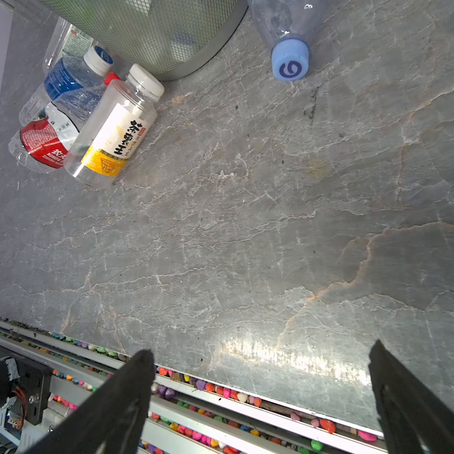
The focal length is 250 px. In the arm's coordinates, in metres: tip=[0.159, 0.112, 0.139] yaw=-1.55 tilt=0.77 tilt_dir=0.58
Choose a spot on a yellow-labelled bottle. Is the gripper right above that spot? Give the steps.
Yellow-labelled bottle: at (120, 122)
Spot straight below the gripper: (331, 309)
Gap right in the picture ≈ -0.225 m
Gap up in the picture ≈ 0.188 m
Picture right, in the arm's axes = (cos(yaw), sin(yaw)) = (cos(-1.55), sin(-1.55)) = (0.021, -1.000)
Picture up, in the arm's axes = (-sin(yaw), cos(yaw)) = (1.000, 0.021)
Move = gap right × picture right + gap up × picture up = -0.225 × (0.021, -1.000) + 0.188 × (1.000, 0.021) = (0.183, 0.229) m
New position = tip + move = (0.159, 0.112) + (0.183, 0.229) = (0.342, 0.341) m
Distance to move = √(0.183² + 0.229²) = 0.293 m
Lined up (within 0.02 m)? 0.293 ≥ 0.02, so no
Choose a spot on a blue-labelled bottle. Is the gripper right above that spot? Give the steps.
Blue-labelled bottle: at (286, 21)
Spot straight below the gripper: (331, 309)
Gap right in the picture ≈ -0.019 m
Gap up in the picture ≈ 0.228 m
Picture right, in the arm's axes = (cos(yaw), sin(yaw)) = (cos(-1.55), sin(-1.55)) = (0.021, -1.000)
Picture up, in the arm's axes = (-sin(yaw), cos(yaw)) = (1.000, 0.021)
Move = gap right × picture right + gap up × picture up = -0.019 × (0.021, -1.000) + 0.228 × (1.000, 0.021) = (0.228, 0.024) m
New position = tip + move = (0.159, 0.112) + (0.228, 0.024) = (0.387, 0.136) m
Distance to move = √(0.228² + 0.024²) = 0.229 m
Lined up (within 0.02 m)? 0.229 ≥ 0.02, so no
